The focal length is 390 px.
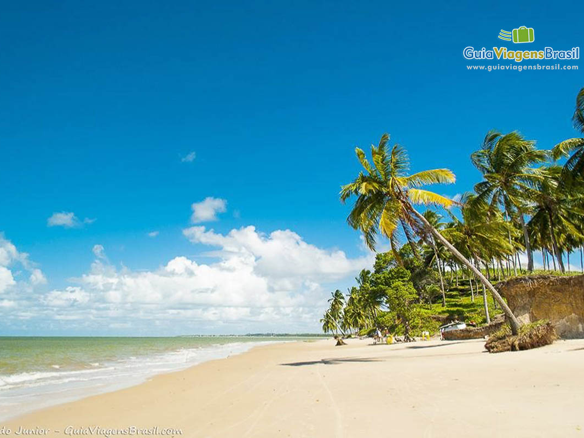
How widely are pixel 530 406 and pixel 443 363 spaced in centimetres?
710

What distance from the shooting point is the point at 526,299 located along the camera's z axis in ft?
61.2

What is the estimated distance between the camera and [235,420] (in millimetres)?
7678

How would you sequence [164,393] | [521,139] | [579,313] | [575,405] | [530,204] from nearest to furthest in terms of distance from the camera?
[575,405] → [164,393] → [579,313] → [521,139] → [530,204]

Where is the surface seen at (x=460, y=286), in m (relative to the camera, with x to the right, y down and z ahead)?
(26.78, 10.66, 63.16)

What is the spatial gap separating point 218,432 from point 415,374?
6.50 metres

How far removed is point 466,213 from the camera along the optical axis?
26.3 m

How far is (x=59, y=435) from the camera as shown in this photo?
25.2ft

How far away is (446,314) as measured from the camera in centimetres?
4325

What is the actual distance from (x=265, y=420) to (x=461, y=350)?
45.7 ft

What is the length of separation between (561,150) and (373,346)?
72.2 feet

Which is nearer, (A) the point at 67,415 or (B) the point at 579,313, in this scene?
(A) the point at 67,415

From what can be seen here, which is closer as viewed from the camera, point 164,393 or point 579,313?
point 164,393

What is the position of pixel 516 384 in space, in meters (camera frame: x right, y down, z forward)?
(4.75, 3.50, 8.41)

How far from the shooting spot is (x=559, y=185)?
23.2m

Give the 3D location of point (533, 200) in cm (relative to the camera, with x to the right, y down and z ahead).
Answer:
(1584, -124, 2611)

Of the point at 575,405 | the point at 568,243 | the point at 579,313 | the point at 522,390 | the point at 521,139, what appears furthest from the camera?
the point at 568,243

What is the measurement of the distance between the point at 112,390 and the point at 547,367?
13.8 m

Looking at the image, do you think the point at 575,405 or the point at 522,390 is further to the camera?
the point at 522,390

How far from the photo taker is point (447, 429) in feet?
18.6

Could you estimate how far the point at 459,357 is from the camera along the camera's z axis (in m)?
14.6

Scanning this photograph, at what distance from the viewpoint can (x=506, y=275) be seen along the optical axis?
58.4 m

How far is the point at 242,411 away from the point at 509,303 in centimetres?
1603
